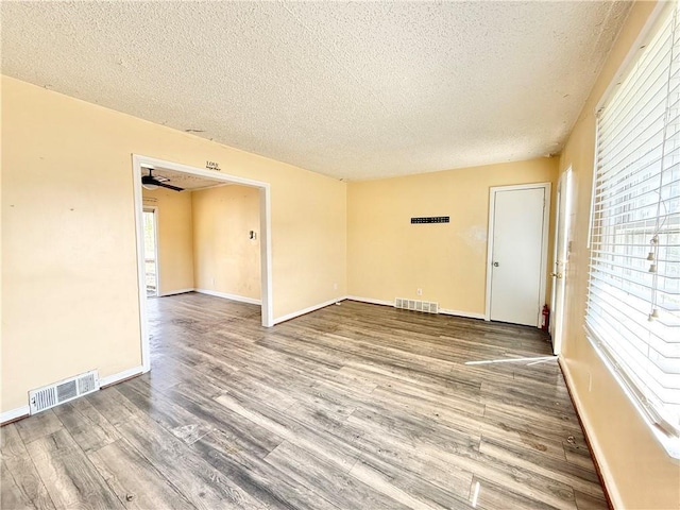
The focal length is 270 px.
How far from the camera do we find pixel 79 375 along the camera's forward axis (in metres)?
2.39

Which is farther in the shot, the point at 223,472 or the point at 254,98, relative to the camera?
the point at 254,98

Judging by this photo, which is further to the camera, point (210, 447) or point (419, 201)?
point (419, 201)

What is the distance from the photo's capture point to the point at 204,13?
4.62 feet

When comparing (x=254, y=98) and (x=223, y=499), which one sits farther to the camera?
(x=254, y=98)

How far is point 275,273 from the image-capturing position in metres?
4.32

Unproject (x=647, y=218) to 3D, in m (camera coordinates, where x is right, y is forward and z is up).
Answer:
(1.32, 1.17, 0.16)

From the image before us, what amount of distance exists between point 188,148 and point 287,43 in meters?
2.04

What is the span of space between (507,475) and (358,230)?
463 centimetres

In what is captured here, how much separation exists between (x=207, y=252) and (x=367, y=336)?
4.68m

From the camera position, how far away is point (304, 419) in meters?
2.10

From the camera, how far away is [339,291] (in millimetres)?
5848

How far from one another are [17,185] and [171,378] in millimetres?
2021

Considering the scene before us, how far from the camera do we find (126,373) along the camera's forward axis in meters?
2.69

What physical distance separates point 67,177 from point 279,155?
2322mm

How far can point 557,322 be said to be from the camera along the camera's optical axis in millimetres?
3184

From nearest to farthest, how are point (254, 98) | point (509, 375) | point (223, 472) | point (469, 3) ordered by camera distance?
point (469, 3) < point (223, 472) < point (254, 98) < point (509, 375)

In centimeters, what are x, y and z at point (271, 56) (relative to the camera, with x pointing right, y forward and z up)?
(-44, 175, 128)

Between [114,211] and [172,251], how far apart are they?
14.2 feet

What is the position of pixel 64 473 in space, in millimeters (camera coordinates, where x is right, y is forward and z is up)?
(-1654, 1624, -1310)

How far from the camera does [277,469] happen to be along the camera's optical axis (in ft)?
5.39

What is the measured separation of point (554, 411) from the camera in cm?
215

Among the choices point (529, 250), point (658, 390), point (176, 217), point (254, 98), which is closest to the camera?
point (658, 390)
